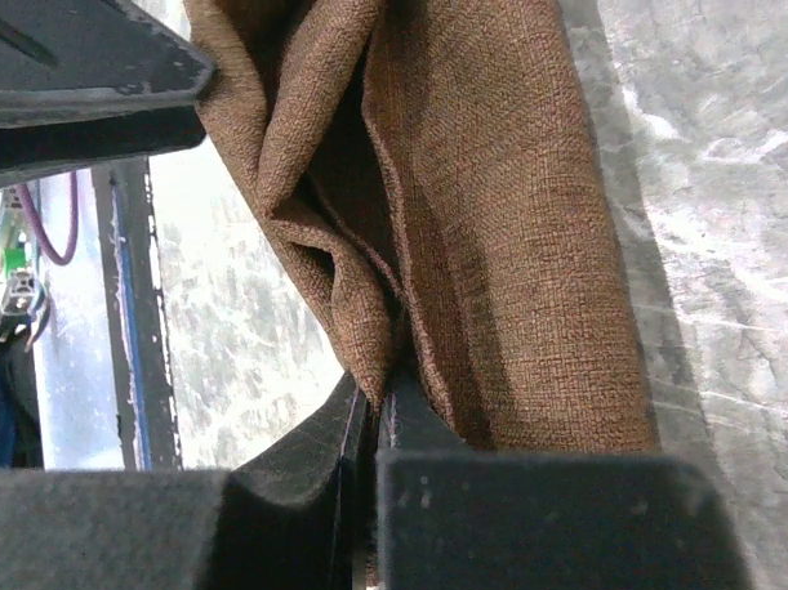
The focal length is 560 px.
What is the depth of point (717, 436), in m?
0.109
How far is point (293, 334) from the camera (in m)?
0.231
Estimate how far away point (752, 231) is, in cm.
10.3
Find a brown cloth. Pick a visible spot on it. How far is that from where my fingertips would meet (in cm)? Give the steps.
Where the fingertips would meet: at (384, 377), depth ≈ 14.9 cm
Brown cloth: at (394, 115), depth ≈ 14.0 cm
Ahead = object depth - fingertip depth = 14.0 - 14.9 = -0.9 cm
Right of the fingertips ≈ 0.3 cm
Down from the fingertips ≈ -6.6 cm
Straight-line distance = √(ahead² + right² + down²) = √((-0.9)² + 0.3² + (-6.6)²) = 6.7 cm
